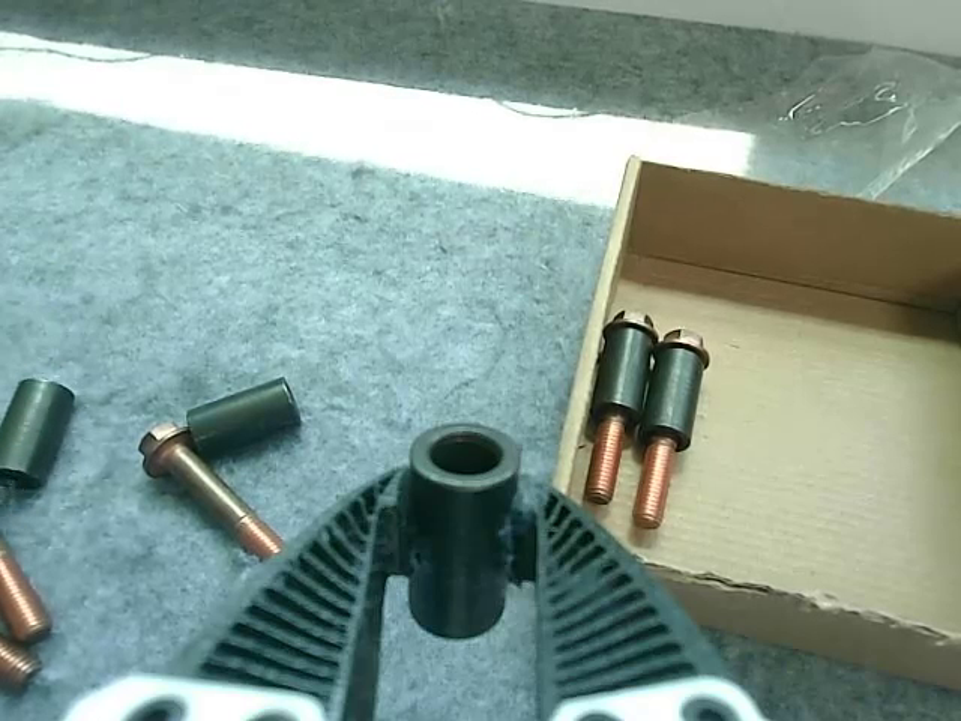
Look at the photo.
If the cardboard box at (808, 536) is the target, which direction of camera turn would worsen the aim, left or right?
=> Left
With pixel columns counted from the left edge, is the centre column minus the cardboard box at (808, 536)'s column positive or negative?
=> Negative
If the hand sits mid-frame, which side of it, left or right, has more room to spare because of the copper bolt at (165, 446)?
=> Right
